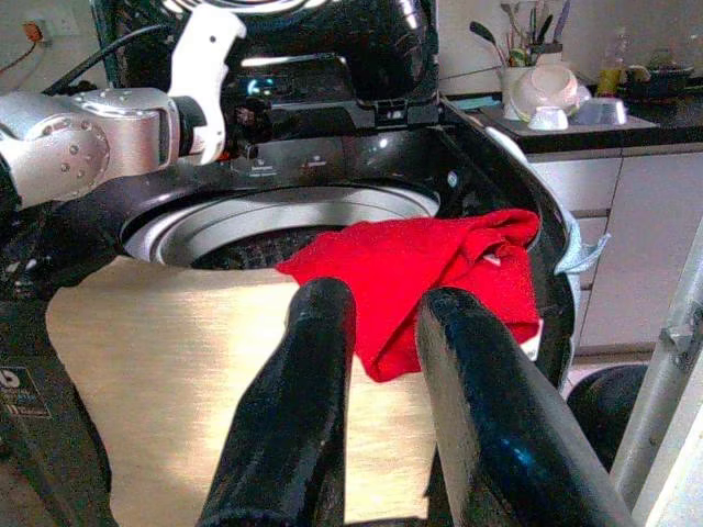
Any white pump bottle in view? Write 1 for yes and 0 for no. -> 0
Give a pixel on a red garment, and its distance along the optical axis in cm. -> (428, 265), 33.4 cm
